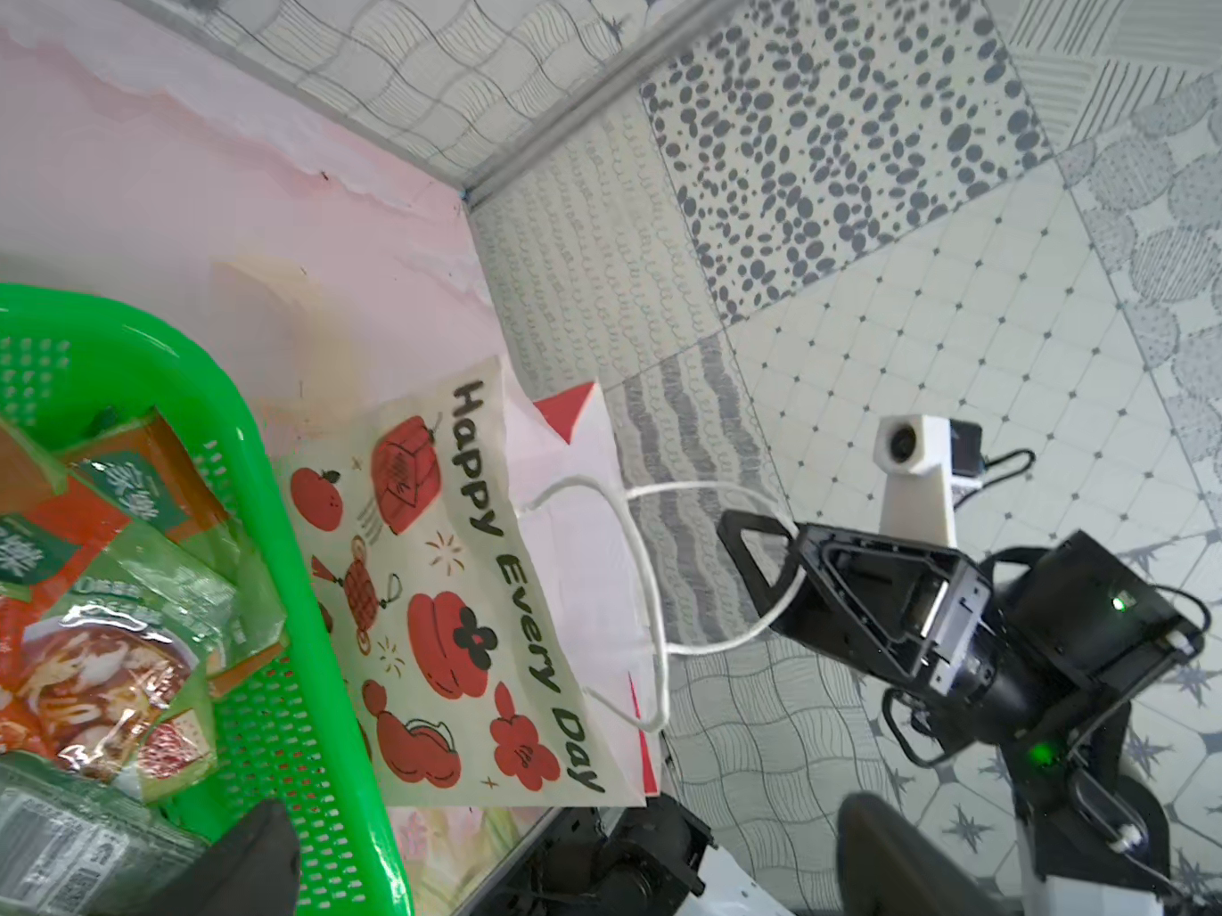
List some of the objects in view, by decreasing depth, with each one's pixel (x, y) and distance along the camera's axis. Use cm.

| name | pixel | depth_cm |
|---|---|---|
| paper gift bag | [463, 687] | 30.7 |
| food packet | [142, 466] | 30.4 |

